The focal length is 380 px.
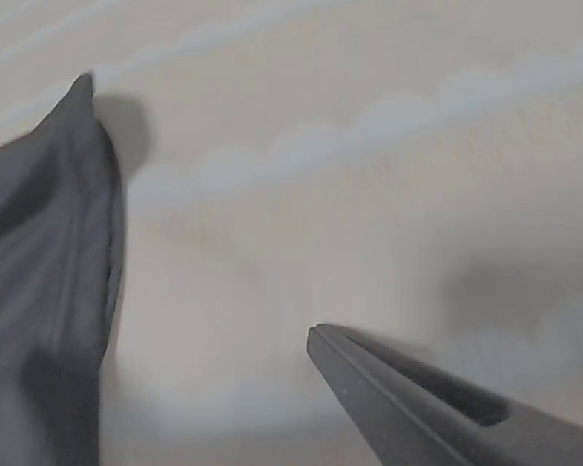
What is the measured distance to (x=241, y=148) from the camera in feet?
0.429

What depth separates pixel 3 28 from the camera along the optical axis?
0.730 feet

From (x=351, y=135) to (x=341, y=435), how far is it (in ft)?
0.276

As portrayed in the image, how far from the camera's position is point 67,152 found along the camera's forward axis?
12.3 cm

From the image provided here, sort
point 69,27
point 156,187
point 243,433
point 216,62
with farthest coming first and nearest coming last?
point 69,27 > point 216,62 > point 156,187 > point 243,433

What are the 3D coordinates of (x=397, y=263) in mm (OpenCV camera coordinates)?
(28, 8, 109)

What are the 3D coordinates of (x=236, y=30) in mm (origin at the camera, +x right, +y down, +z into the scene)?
(-19, -89, 158)

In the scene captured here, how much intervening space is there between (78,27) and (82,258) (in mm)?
167

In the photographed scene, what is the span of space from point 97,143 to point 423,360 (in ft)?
0.408

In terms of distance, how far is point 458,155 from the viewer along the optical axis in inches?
4.65

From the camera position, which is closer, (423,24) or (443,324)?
(443,324)

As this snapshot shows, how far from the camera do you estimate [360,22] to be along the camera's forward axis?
148mm

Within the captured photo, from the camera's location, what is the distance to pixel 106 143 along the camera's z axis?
13.5 cm

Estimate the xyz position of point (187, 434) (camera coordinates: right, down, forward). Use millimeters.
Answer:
(-23, 54, 96)

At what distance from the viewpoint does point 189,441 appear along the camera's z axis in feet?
0.313

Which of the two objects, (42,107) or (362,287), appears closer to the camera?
(362,287)

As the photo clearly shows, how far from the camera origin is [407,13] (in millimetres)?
146

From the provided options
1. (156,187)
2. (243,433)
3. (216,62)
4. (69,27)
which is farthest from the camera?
(69,27)

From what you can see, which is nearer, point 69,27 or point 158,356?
point 158,356

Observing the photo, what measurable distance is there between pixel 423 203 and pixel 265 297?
51mm

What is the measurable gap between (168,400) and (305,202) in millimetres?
68

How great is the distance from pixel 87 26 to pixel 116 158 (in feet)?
0.402

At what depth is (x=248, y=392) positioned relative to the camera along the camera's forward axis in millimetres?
100
